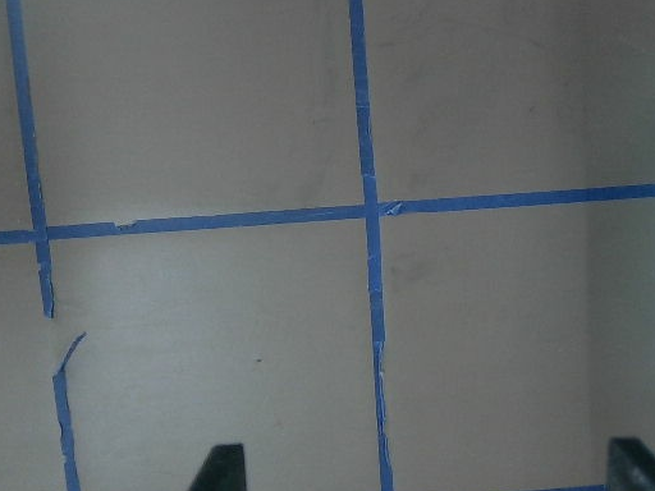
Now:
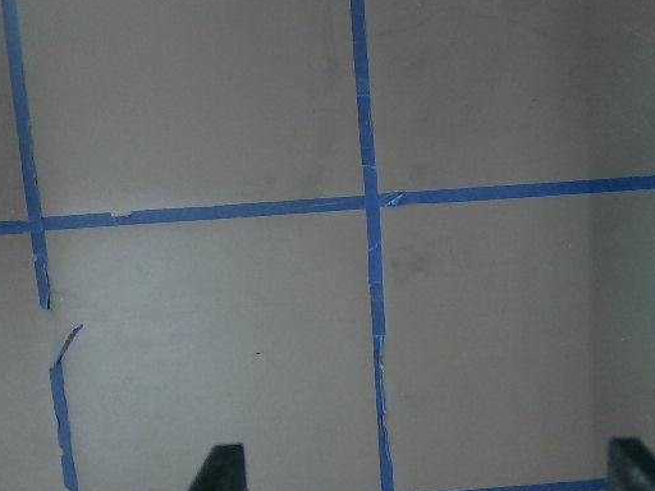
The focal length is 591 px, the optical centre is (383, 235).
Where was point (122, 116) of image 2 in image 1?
[125, 127]
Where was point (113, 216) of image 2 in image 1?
[116, 226]
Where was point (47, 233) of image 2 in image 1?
[52, 242]
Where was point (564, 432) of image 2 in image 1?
[563, 439]
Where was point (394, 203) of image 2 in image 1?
[393, 212]
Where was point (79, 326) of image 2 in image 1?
[83, 334]
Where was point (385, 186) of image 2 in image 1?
[384, 195]
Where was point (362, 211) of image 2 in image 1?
[362, 220]
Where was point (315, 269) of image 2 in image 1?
[315, 277]
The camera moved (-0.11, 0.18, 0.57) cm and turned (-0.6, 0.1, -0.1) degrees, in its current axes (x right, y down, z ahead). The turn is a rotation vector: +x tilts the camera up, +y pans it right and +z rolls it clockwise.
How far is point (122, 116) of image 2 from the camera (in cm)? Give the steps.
In image 1: (125, 127)
Lens distortion: small
With the camera's turn undone = (125, 127) rotated by (0.6, -0.1, 0.1) degrees = (123, 120)
Parallax in y = 120 - 116 = 4 px, too small to triangulate
Estimated depth ≈ 42.2 cm
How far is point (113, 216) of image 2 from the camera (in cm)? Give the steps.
In image 1: (116, 226)
Lens distortion: small
With the camera's turn undone = (116, 226) rotated by (0.6, -0.1, 0.1) degrees = (115, 219)
Parallax in y = 219 - 216 = 3 px, too small to triangulate
Estimated depth ≈ 43.2 cm
